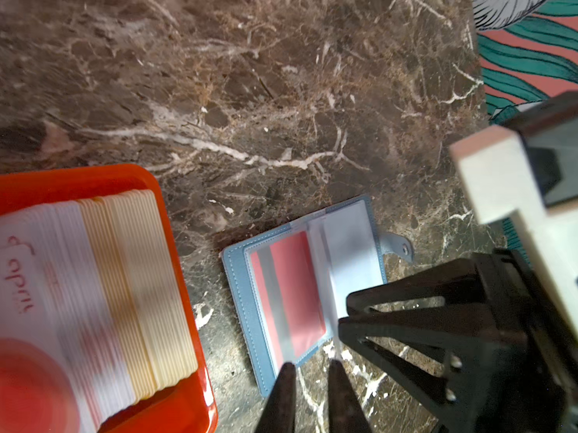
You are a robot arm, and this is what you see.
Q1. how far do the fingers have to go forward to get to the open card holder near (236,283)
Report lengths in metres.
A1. 0.082 metres

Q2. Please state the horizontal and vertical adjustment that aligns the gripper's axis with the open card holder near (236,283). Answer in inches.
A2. left: 1.9 inches, down: 1.0 inches

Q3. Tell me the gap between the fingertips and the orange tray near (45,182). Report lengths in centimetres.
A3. 12.2 centimetres

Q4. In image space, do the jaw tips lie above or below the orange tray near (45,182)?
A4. below

